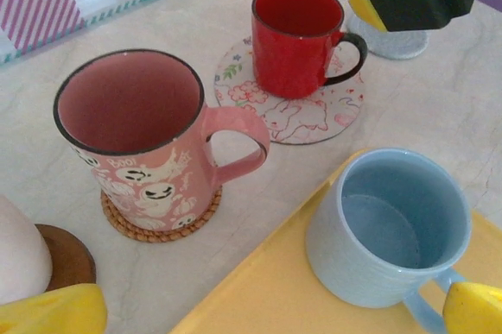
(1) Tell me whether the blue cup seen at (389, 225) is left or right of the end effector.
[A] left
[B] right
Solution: B
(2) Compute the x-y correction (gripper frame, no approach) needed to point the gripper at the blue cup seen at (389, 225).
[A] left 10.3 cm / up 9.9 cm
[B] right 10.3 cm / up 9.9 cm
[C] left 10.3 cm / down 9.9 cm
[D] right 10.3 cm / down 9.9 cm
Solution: D
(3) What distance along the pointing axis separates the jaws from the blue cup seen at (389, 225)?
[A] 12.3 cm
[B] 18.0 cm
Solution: B
